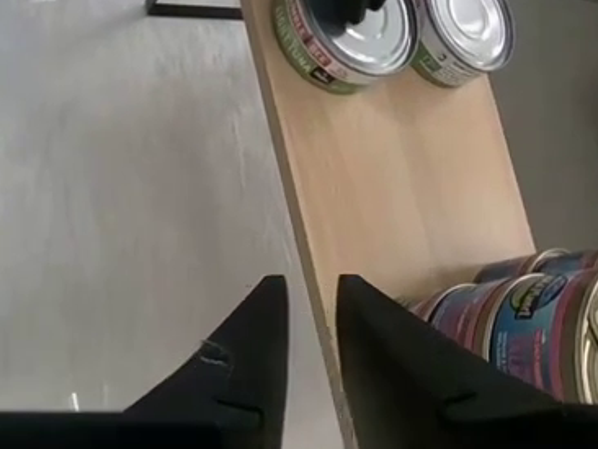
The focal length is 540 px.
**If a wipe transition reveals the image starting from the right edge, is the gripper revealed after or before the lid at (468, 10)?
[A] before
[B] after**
[B]

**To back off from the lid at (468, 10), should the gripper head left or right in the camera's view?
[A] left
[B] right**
[A]

